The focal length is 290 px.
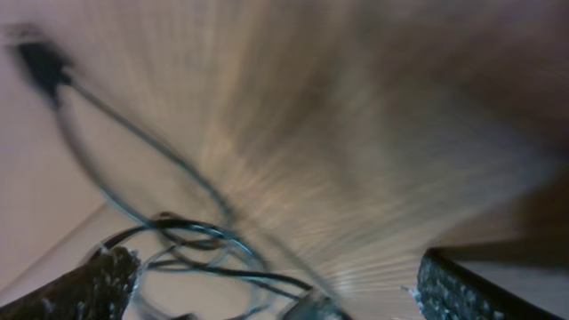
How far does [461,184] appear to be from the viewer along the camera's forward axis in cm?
6.6

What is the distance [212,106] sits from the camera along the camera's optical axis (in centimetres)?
10.5

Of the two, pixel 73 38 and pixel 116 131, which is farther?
pixel 116 131

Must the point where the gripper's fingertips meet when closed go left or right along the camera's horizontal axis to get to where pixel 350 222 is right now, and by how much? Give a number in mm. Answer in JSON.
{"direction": "right", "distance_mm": 26}

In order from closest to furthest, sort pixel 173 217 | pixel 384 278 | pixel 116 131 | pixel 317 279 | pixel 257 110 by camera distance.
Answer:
pixel 257 110
pixel 384 278
pixel 317 279
pixel 116 131
pixel 173 217

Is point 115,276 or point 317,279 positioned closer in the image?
point 115,276

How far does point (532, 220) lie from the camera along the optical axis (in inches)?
2.45

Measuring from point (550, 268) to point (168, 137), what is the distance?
0.158 m

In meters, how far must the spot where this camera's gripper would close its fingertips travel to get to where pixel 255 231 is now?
0.094

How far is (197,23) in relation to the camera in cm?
7.8

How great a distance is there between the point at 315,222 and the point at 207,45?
0.271 feet

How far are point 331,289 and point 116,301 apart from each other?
13.5cm

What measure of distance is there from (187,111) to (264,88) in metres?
0.052

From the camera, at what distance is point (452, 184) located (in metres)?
0.068

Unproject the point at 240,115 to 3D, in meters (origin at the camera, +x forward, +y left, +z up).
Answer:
(0.099, 0.014, 0.015)

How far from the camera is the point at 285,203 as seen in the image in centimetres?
13.0

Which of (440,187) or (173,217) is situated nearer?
(440,187)

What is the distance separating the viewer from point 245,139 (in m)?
0.108

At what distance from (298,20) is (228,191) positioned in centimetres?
11.8

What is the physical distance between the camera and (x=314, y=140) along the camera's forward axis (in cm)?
8.5

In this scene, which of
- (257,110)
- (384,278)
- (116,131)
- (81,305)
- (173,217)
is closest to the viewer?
(81,305)

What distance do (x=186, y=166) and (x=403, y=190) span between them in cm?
13.1

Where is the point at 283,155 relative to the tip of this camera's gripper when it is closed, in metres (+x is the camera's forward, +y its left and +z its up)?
(0.006, -0.001, 0.036)

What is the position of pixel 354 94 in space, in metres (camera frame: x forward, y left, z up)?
(0.065, -0.016, 0.015)

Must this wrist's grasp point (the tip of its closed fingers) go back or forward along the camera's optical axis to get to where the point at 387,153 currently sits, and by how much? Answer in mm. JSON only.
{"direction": "back", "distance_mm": 22}

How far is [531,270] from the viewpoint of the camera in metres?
0.073

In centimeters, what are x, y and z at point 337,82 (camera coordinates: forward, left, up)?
(6.6, -1.3, 1.7)
